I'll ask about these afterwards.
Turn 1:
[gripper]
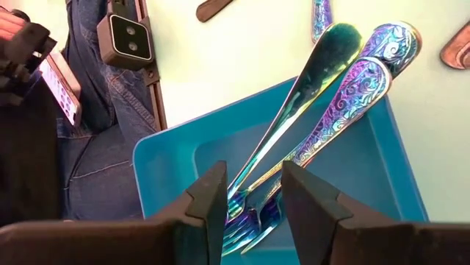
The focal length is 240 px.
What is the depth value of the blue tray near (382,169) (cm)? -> Its depth is about 16.6 cm.
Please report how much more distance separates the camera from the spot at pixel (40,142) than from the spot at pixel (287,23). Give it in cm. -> 25.5 cm farther.
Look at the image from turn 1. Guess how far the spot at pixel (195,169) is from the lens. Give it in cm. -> The camera is 24.8 cm from the spot at pixel (195,169).
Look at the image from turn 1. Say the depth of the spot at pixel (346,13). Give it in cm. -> Roughly 17.5 cm from the viewpoint.
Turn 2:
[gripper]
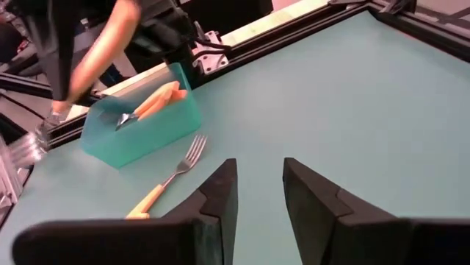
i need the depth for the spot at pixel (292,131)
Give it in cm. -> 32.0 cm.
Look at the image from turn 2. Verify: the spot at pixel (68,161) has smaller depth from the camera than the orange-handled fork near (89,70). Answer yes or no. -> No.
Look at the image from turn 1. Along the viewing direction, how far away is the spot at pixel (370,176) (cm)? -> 17.0 cm, roughly.
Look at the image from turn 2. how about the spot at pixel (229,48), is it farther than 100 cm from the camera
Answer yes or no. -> No.
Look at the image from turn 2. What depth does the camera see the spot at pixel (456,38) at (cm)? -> I'd say 31.4 cm.
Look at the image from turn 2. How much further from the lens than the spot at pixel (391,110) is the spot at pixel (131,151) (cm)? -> Roughly 9.3 cm.
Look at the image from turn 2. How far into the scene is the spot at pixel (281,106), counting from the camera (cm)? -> I'd say 35.9 cm.
